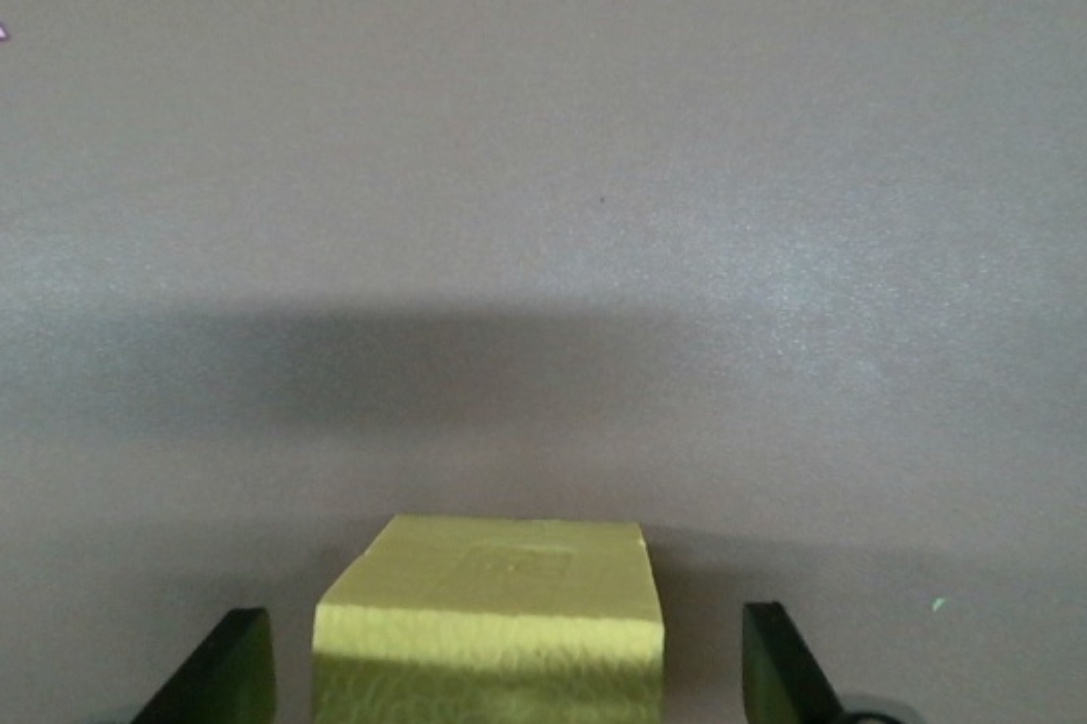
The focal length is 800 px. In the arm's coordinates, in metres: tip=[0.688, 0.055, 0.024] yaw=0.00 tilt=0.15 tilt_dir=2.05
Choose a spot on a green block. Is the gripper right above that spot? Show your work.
Green block: pixel (489, 650)
Spot straight below the gripper: (509, 615)
Offset right in the picture ≈ 0.001 m
Offset up in the picture ≈ 0.006 m (measured parallel to the ground, though from here the point appears below the landing spot)
Picture right, in the arm's axes = (cos(yaw), sin(yaw)) = (cos(0.00), sin(0.00)) = (1.000, 0.000)
Picture up, in the arm's axes = (-sin(yaw), cos(yaw)) = (0.000, 1.000)
Move = offset right · picture right + offset up · picture up = 0.001 · (1.000, 0.000) + 0.006 · (0.000, 1.000) = (0.001, 0.006) m
Goal = tip + move = (0.688, 0.055) + (0.001, 0.006) = (0.689, 0.061) m
Length of the move = √(0.001² + 0.006²) = 0.006 m
Lined up (within 0.02 m)? 0.006 < 0.02, so yes
